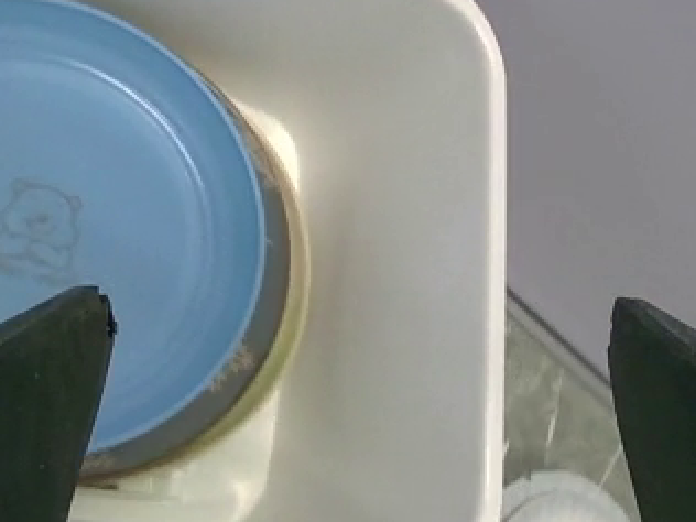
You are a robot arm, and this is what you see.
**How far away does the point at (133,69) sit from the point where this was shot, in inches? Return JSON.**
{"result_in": 16.0}

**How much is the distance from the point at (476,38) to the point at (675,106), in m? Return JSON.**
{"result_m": 0.116}

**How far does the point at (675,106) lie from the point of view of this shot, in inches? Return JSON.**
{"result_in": 17.7}

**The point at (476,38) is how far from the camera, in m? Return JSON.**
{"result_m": 0.427}

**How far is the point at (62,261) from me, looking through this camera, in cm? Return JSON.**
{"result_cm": 39.2}

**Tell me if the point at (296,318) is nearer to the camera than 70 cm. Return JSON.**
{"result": true}

